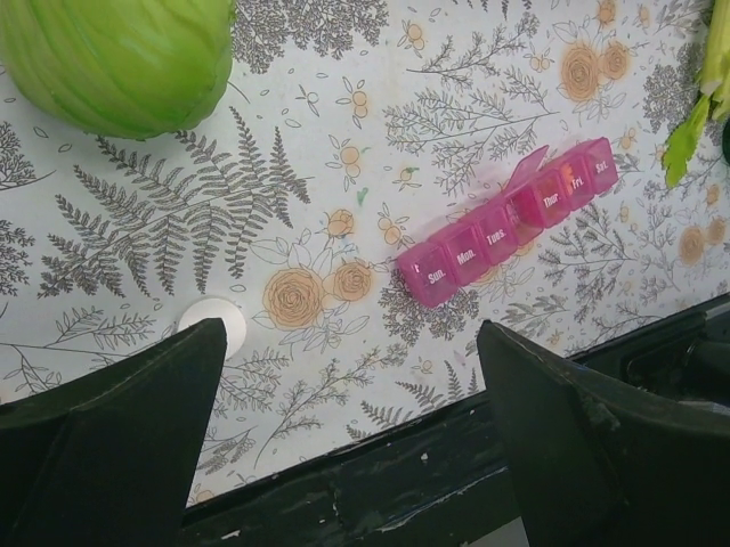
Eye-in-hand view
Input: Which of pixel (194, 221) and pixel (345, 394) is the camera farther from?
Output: Pixel (345, 394), I'd say.
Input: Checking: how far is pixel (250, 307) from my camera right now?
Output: Roughly 27.6 cm.
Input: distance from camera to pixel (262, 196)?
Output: Roughly 27.0 cm from the viewpoint.
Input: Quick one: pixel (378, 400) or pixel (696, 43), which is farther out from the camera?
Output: That would be pixel (696, 43).
